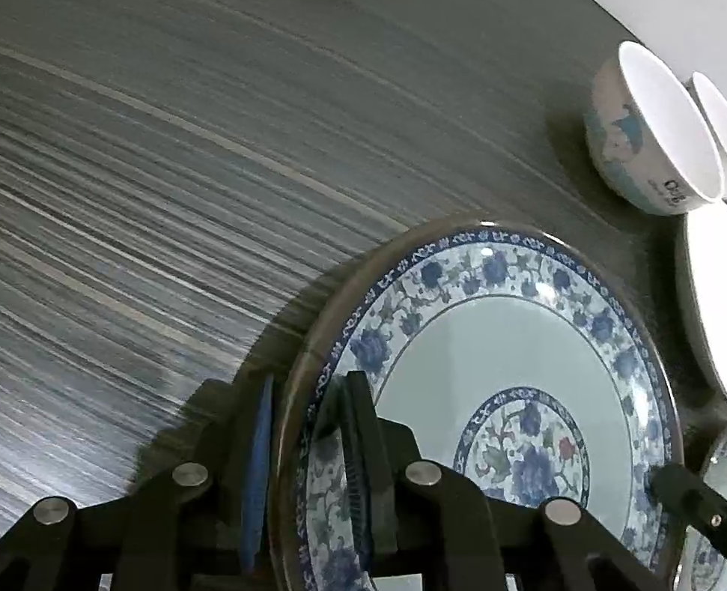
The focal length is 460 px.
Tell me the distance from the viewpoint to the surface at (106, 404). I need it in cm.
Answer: The camera is 13.0 cm from the surface at (106, 404).
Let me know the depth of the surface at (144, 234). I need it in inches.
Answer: Roughly 5.9 in from the viewpoint.
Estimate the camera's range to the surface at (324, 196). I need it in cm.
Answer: Close to 18.0 cm.
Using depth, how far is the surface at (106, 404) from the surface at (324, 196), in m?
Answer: About 0.113 m, straight-line.
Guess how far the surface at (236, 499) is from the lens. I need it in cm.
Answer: 7.2 cm, roughly.
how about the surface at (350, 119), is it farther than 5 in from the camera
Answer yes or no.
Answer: Yes
